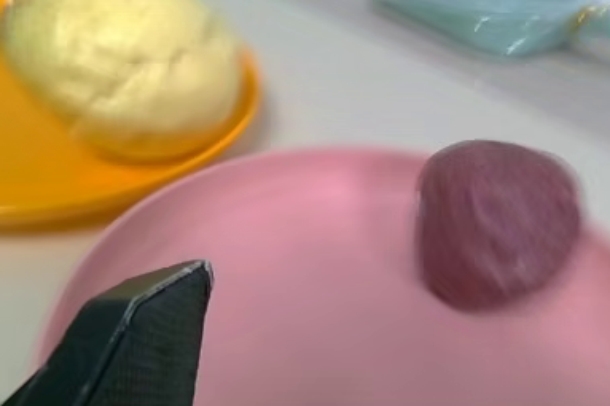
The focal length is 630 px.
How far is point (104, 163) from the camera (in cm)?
25.2
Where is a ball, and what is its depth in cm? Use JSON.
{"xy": [499, 223], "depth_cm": 19.5}
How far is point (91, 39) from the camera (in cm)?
22.0
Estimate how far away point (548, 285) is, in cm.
22.6
